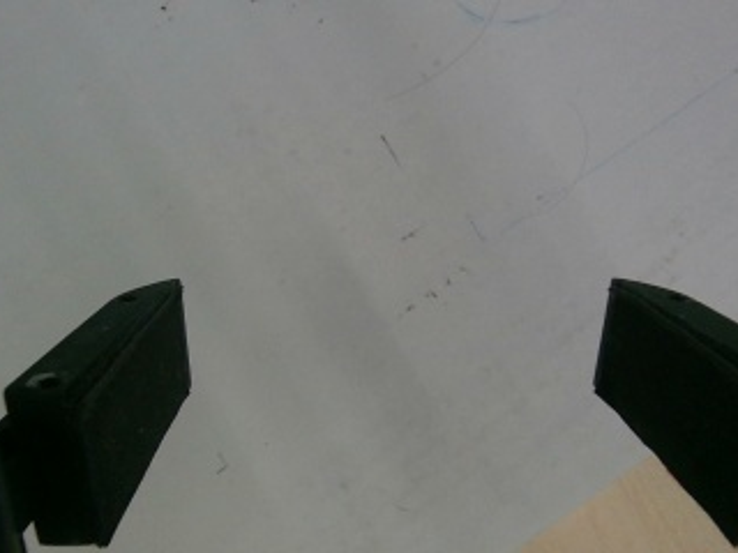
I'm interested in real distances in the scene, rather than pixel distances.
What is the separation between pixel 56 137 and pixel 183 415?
0.133 metres

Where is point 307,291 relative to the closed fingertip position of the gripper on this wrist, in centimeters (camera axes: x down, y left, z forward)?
(0.0, 3.0, 10.5)

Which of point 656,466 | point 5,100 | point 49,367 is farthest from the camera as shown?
point 656,466

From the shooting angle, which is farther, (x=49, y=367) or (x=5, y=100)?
(x=5, y=100)

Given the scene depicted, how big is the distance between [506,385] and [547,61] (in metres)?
0.149

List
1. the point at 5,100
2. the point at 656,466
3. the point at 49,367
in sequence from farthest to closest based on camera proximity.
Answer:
the point at 656,466 > the point at 5,100 > the point at 49,367

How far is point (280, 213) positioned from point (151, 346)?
0.145 meters

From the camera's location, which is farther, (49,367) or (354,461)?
(354,461)

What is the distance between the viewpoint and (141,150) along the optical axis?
21.3 centimetres

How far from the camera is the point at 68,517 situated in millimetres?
64

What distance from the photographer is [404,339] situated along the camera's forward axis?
0.221m

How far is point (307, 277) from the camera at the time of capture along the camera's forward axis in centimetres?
21.8

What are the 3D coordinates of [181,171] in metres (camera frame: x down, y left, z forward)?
(-0.046, 0.082, 0.215)

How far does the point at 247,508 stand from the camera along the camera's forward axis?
8.38 inches

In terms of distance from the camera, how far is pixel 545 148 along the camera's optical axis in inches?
9.06

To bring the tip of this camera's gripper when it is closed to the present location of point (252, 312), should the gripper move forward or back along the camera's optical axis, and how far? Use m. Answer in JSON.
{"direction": "forward", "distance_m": 0.103}

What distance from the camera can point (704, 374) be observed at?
0.239 feet

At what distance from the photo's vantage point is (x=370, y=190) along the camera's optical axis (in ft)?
0.728

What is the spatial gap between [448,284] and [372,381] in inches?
2.13

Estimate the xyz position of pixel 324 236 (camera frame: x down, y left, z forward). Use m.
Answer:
(-0.018, 0.020, 0.219)

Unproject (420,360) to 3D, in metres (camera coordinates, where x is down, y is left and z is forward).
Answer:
(0.037, -0.022, 0.222)

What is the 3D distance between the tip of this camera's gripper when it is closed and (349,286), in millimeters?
108

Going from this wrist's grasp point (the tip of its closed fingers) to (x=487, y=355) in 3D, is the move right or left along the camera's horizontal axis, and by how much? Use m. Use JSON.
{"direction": "right", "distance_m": 0.049}

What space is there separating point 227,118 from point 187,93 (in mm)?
21

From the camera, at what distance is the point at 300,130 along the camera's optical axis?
0.220 meters

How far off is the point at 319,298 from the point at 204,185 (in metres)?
0.070
